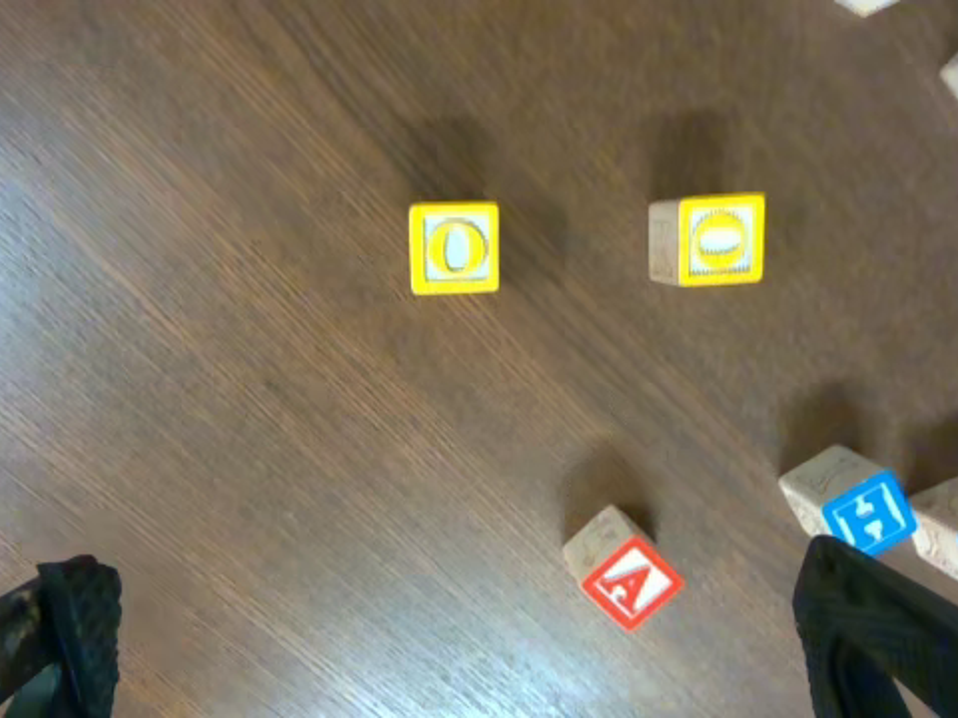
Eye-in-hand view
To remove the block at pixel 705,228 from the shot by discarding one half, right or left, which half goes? right
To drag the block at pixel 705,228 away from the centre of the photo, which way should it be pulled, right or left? right
